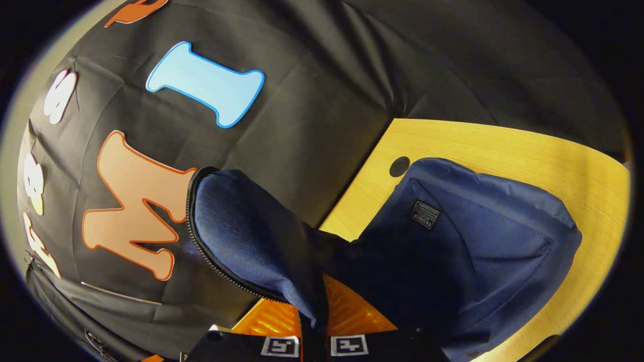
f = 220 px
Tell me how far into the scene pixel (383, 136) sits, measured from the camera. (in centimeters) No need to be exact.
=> 67 centimeters
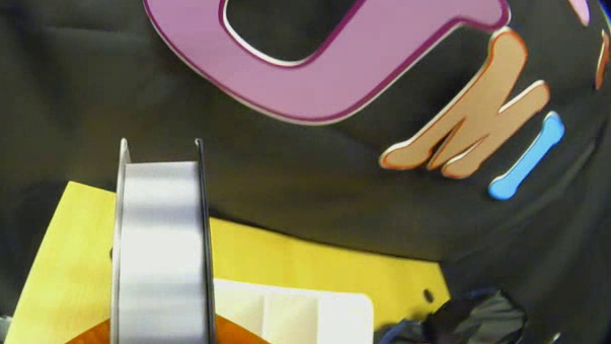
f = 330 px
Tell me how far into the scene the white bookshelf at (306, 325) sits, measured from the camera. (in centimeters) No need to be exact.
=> 40 centimeters
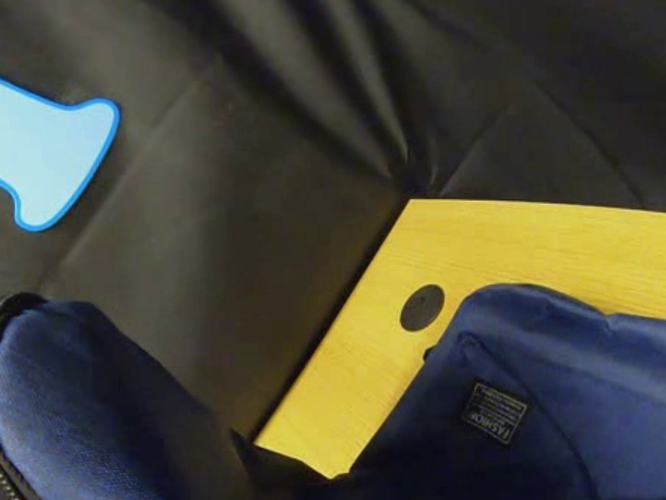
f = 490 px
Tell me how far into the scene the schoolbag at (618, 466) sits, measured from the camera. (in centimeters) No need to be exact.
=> 19 centimeters
